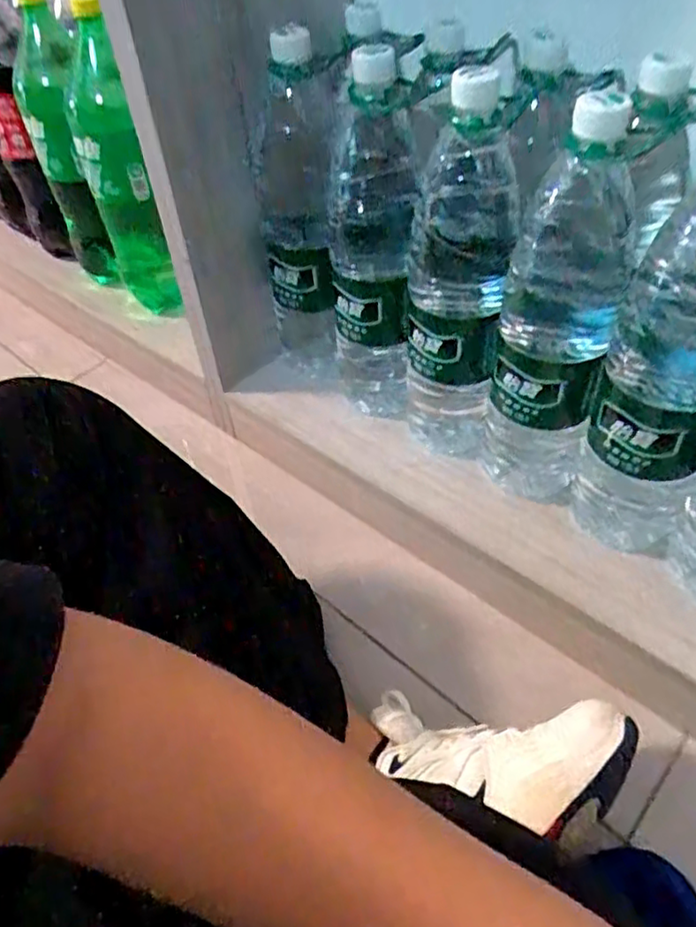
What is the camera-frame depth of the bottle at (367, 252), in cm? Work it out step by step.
Edge pixels: (374, 42), (371, 413)
Actual size parallel to the image plane ≈ 33.6 cm
Size in pixels = √((374 − 371)² + (413 − 42)²) = 371 px
Focal length ≈ 660 px
Depth = focal length × actual size / size in pixels = 660 × 33.6 / 371 = 59.8 cm
